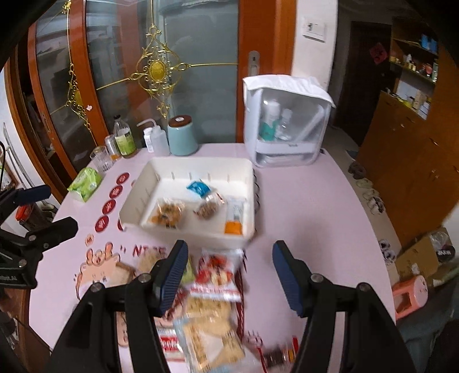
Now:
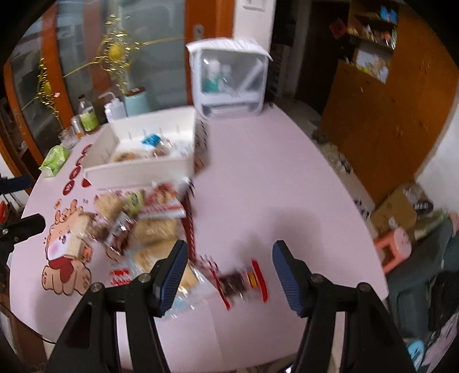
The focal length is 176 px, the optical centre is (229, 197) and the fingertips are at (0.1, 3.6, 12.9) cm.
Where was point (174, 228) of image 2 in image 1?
[229, 312]
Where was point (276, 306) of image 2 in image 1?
out of view
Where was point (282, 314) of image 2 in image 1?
out of view
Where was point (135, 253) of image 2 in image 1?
[185, 326]
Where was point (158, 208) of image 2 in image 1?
[211, 288]
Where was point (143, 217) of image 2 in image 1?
[194, 294]
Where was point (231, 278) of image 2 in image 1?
[273, 354]
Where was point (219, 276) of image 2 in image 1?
[263, 352]
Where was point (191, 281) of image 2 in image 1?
[239, 355]
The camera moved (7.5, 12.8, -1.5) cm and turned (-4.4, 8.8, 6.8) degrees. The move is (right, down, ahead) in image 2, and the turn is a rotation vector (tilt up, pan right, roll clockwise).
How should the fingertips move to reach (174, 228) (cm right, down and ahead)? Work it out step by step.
Match in image 1: (229, 312)
Lens distortion: too large to triangulate
Depth by eye ≈ 28.8 cm
Right of the camera ≈ -9.4 cm
Down from the camera ≈ 5.3 cm
Offset = (right, down, depth) - fingertips = (-9.4, 5.3, 28.8) - (0.1, 3.6, 12.9) = (-9.5, 1.7, 15.9) cm
Would closing now pinch that exact spot? no
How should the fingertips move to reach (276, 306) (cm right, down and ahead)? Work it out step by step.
Match in image 1: out of view, so can't triangulate
Depth by eye ≈ 24.9 cm
Right of the camera ≈ 7.9 cm
Down from the camera ≈ 18.4 cm
Offset = (right, down, depth) - fingertips = (7.9, 18.4, 24.9) - (0.1, 3.6, 12.9) = (7.8, 14.8, 12.0) cm
Would closing now pinch that exact spot? no
